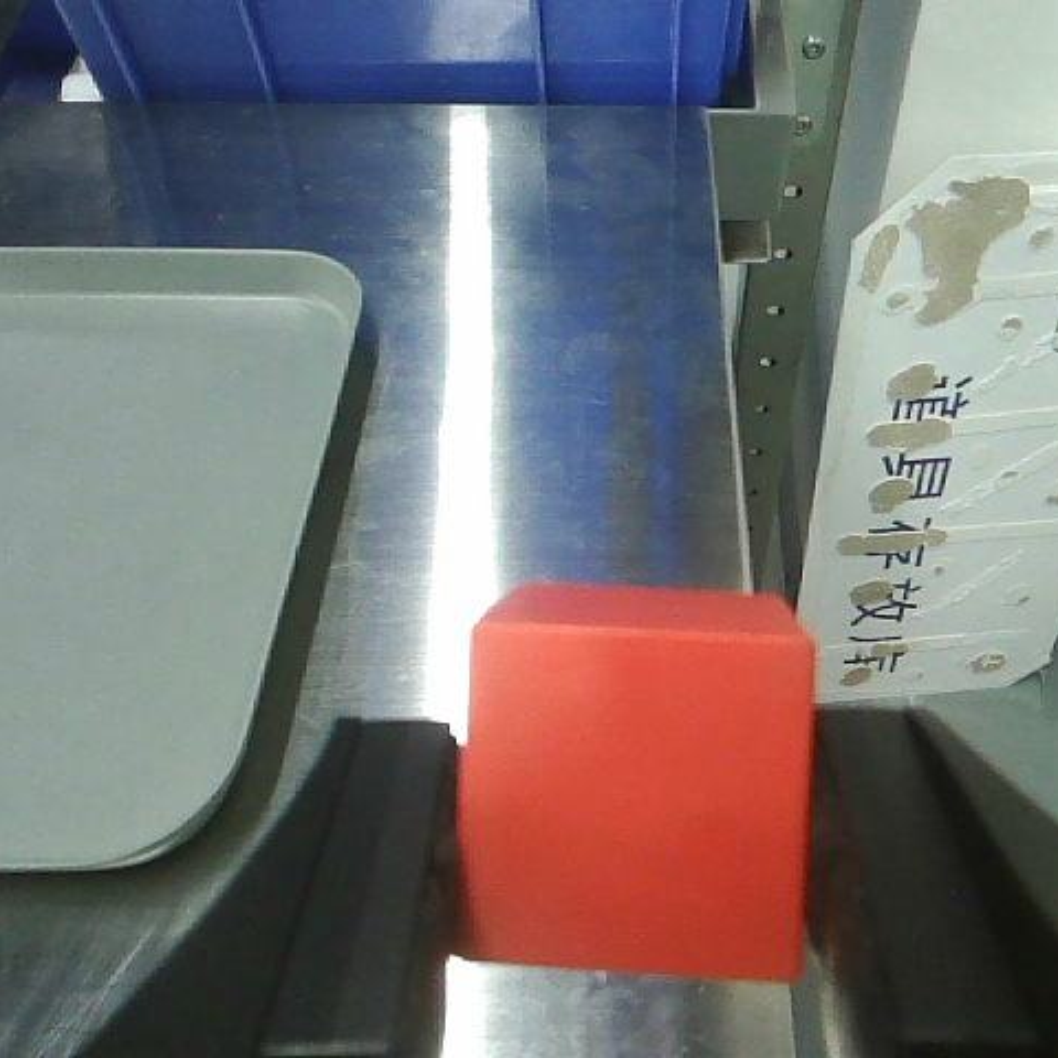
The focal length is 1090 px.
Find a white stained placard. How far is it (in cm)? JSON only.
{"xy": [1030, 298], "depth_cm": 85.8}
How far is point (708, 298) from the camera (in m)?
0.433
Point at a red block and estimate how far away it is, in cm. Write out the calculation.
Pixel: (638, 759)
Opposite edges: (462, 772), (807, 788)
Apparent span = √((807 − 462)² + (788 − 772)²) = 345 px
True span ≈ 3.3 cm
Distance = focal length × true span / apparent span = 1090 × 3.3 / 345 = 10.4 cm
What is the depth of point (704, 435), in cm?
38.0
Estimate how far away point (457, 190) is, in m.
0.484
